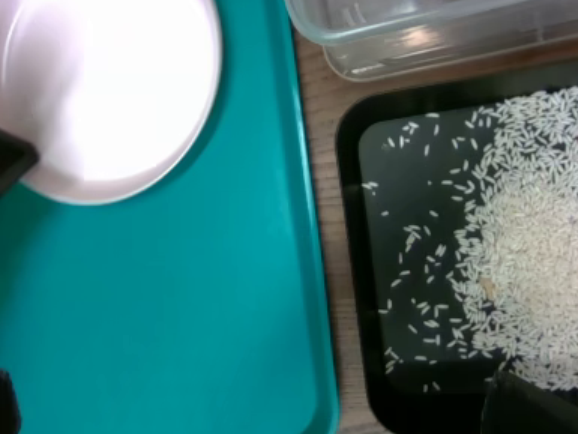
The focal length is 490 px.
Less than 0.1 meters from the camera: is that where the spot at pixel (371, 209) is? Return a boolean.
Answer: False
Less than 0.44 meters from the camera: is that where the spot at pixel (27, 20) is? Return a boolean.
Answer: True
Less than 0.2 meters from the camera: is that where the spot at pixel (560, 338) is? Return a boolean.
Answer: False
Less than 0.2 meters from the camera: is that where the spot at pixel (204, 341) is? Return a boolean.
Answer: False
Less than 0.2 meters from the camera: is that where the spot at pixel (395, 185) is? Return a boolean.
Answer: False
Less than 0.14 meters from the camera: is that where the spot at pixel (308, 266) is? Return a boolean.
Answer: False
